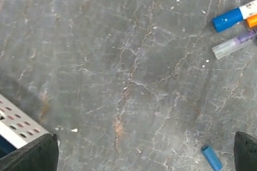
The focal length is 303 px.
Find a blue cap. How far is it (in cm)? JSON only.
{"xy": [211, 158], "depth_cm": 35.5}
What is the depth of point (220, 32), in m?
0.337
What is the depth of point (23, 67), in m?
0.383
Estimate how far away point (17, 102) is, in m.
0.390
